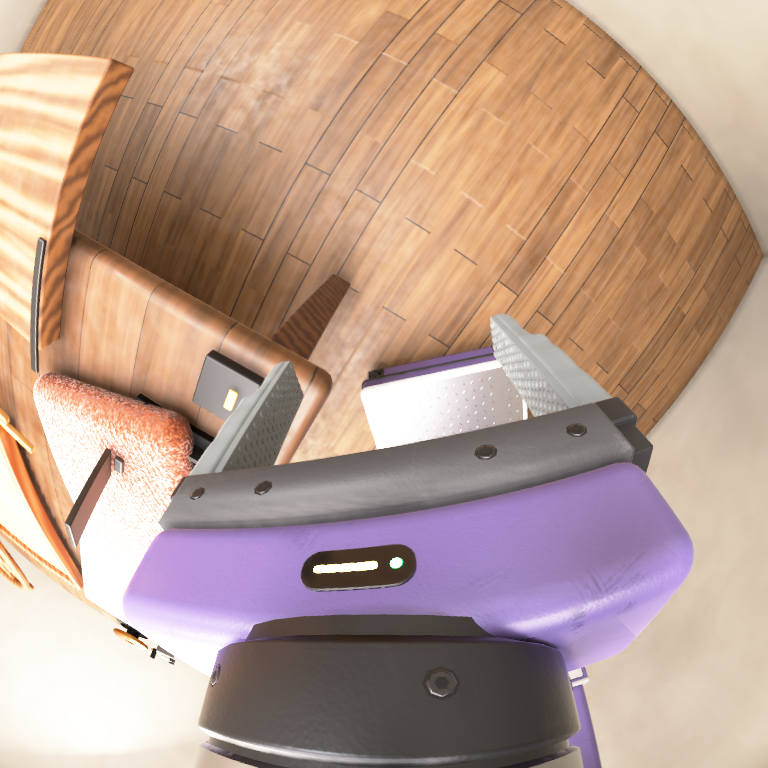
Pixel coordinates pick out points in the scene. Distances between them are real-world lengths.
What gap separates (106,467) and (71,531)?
0.12m

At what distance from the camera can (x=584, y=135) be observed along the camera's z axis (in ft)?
2.58

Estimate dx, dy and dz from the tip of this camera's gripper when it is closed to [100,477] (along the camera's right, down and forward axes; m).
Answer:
(-0.392, 0.142, 0.157)

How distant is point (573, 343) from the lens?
3.716 ft

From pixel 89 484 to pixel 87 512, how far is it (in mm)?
44

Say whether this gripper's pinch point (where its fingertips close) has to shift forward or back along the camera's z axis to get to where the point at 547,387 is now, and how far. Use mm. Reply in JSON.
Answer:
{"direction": "back", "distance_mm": 80}

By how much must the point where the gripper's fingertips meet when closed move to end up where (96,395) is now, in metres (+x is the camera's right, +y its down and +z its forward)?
(-0.422, 0.031, 0.188)

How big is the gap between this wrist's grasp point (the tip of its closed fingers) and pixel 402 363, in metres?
1.00

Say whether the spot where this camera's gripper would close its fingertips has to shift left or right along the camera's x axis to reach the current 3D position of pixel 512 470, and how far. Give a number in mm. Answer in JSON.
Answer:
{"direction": "right", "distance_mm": 20}

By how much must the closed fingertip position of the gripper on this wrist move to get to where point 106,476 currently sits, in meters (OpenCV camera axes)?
(-0.407, 0.148, 0.183)

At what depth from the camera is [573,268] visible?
1006mm

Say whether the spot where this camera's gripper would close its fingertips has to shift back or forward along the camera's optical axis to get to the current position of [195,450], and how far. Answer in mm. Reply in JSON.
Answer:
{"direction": "forward", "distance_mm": 240}

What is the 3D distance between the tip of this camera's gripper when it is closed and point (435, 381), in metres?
0.83

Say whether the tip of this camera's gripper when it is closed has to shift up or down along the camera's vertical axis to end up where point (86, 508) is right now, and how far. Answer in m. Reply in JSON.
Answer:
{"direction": "down", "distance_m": 0.176}

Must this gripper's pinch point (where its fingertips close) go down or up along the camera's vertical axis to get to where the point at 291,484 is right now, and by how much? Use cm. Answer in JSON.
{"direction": "down", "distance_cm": 3.7}

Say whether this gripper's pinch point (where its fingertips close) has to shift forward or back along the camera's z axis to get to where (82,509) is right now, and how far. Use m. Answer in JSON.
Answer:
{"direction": "forward", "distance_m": 0.104}

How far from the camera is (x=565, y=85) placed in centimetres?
70.5

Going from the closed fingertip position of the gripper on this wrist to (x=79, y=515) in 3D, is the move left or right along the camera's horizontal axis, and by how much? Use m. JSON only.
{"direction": "left", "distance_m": 0.380}

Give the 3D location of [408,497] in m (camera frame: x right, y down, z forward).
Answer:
(0.005, 0.021, 0.062)

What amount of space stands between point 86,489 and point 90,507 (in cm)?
4.1
